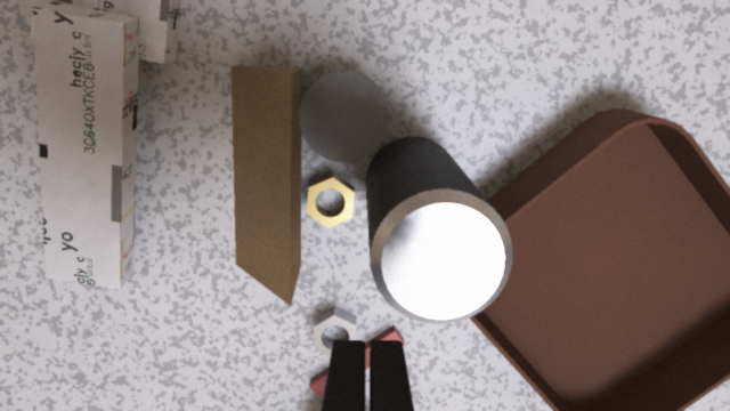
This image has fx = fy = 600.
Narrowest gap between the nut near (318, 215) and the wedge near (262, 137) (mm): 4
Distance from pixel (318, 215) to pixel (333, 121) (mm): 56
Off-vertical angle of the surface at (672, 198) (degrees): 90
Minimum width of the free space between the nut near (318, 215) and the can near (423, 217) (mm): 6
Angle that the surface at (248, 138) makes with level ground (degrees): 56
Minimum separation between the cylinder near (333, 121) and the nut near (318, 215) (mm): 12
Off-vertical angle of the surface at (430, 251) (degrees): 90
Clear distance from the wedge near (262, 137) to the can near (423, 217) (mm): 37
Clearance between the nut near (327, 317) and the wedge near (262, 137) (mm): 32
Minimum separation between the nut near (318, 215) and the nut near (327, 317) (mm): 54
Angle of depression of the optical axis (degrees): 75
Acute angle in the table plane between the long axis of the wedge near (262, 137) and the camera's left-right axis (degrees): 88
